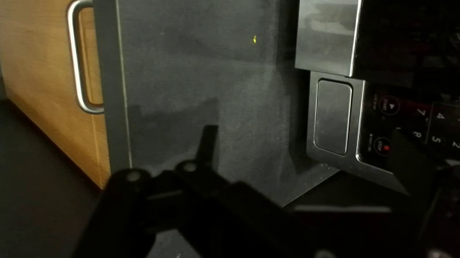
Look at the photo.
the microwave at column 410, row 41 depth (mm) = 222
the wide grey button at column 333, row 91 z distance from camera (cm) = 28.1
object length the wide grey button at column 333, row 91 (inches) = 2.6
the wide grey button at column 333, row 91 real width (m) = 0.031
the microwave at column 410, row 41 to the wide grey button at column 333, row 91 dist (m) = 0.077
